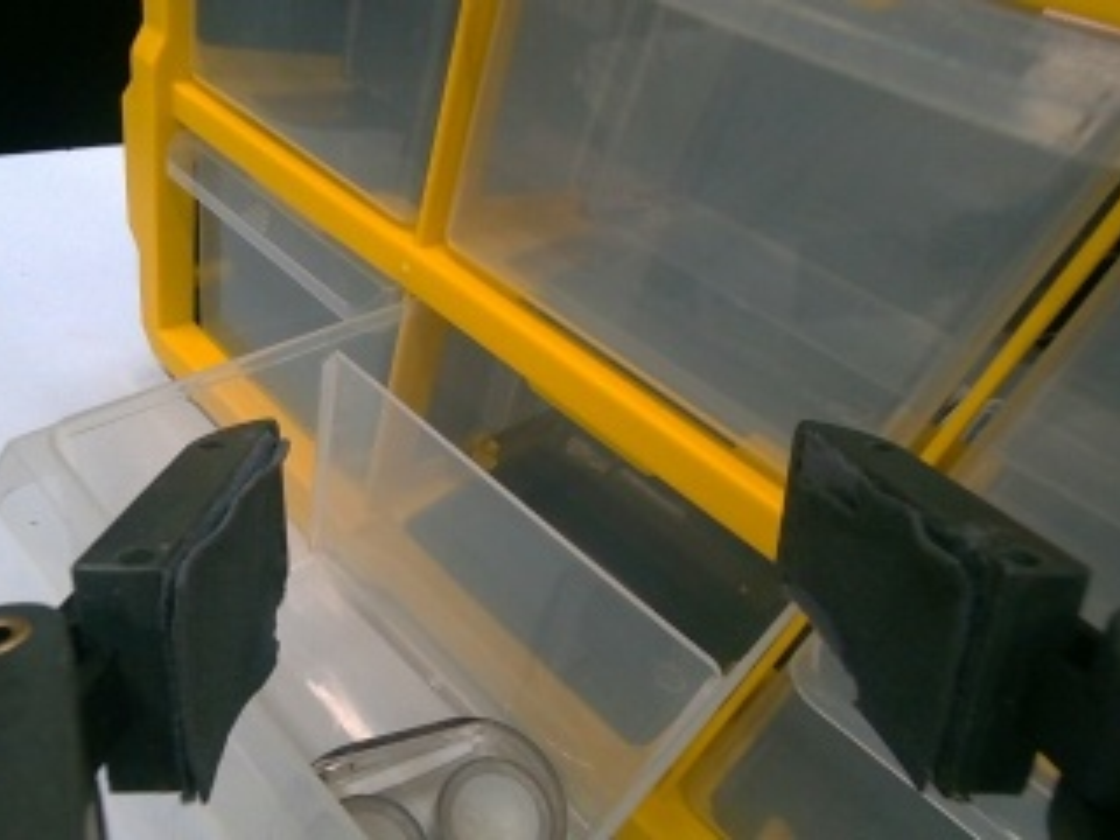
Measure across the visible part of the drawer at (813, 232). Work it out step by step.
Physical span: about 12.2 cm
Edge pixels: (453, 232), (1079, 232)
Span in the image = 1079 - 453 = 626 px
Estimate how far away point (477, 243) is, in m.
0.185
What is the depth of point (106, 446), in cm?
14.3
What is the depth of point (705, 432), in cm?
15.7
